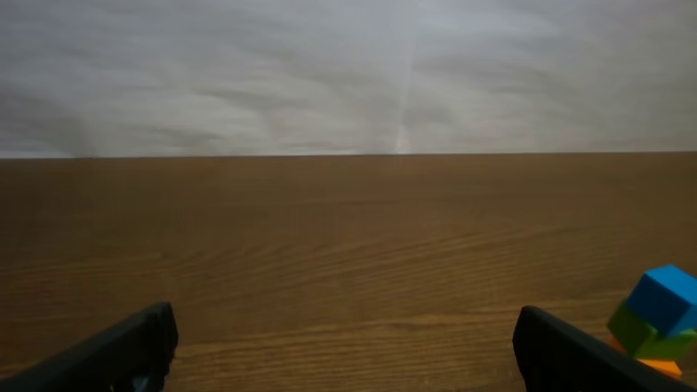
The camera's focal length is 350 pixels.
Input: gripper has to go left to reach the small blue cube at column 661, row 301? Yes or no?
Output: No.
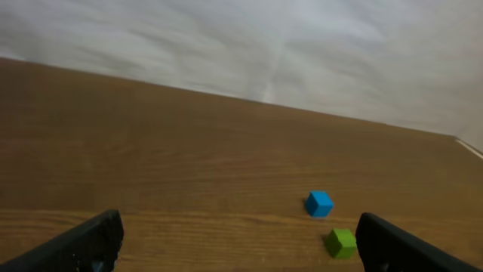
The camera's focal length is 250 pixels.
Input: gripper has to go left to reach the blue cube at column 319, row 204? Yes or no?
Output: No.
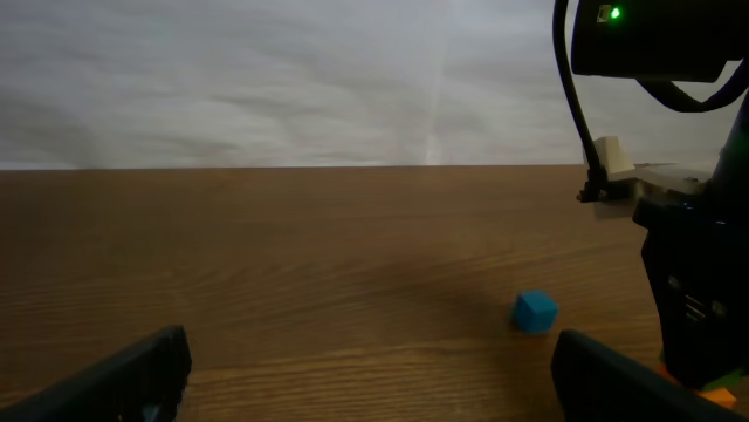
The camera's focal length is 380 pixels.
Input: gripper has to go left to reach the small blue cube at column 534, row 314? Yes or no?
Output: No.
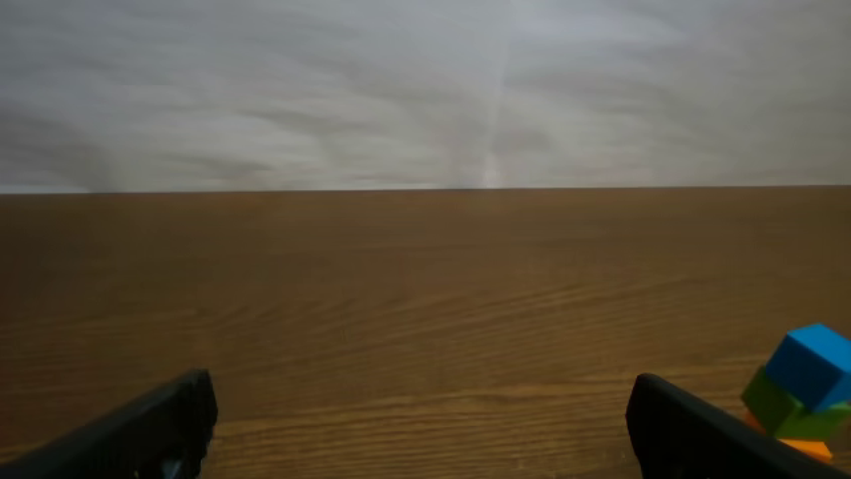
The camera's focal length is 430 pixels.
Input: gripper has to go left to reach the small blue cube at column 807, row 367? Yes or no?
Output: No.
